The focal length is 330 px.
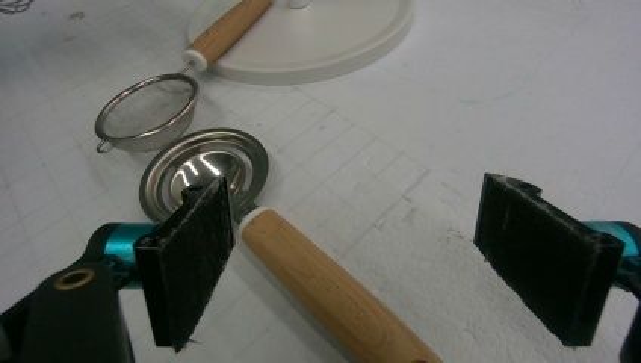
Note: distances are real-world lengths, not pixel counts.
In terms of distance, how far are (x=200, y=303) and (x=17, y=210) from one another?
20.3 cm

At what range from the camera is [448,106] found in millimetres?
216

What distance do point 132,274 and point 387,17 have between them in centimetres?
27.1

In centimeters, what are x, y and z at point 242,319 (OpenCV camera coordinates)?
(-3.5, 6.3, 14.8)

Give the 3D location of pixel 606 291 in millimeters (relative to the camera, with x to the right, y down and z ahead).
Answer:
(56, 22, 64)

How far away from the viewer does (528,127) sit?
0.650 ft

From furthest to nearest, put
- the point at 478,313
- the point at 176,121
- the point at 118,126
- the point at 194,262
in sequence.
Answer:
the point at 118,126 > the point at 176,121 > the point at 478,313 > the point at 194,262

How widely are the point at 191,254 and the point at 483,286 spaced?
0.419ft

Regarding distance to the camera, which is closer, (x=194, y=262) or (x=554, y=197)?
(x=194, y=262)

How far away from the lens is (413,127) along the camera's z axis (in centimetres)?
20.8

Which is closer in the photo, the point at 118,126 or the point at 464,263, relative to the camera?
the point at 464,263

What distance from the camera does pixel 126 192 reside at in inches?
7.94

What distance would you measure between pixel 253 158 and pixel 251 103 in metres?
0.067

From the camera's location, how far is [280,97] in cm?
24.1

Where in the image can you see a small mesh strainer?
[148,112]

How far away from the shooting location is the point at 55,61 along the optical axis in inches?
12.29

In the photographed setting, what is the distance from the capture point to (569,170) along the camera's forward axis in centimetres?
17.7

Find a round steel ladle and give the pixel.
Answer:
(203, 170)

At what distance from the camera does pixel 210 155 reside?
0.643 ft
